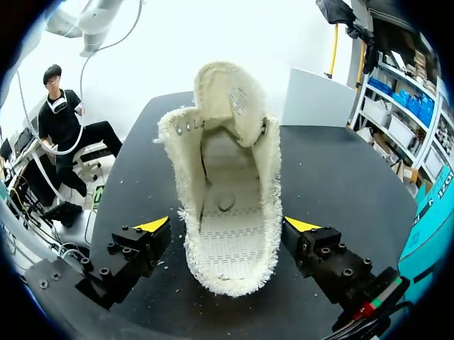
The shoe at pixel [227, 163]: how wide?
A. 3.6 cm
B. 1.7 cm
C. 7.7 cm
C. 7.7 cm
